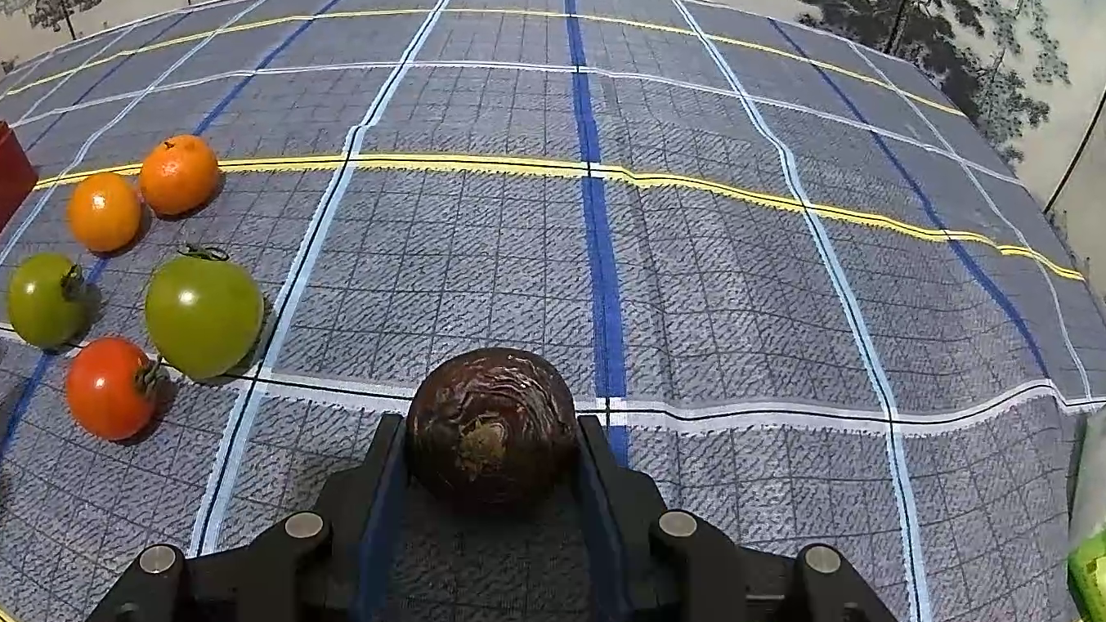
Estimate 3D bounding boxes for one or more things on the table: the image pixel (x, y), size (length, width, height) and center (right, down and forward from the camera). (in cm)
1. red tomato: [111, 383]; [2.9, 2.5, 2.6]; [-12.4, 2.7, 10.3] cm
2. green tomato: [204, 312]; [3.1, 3.0, 3.3]; [-9.7, 0.6, 11.9] cm

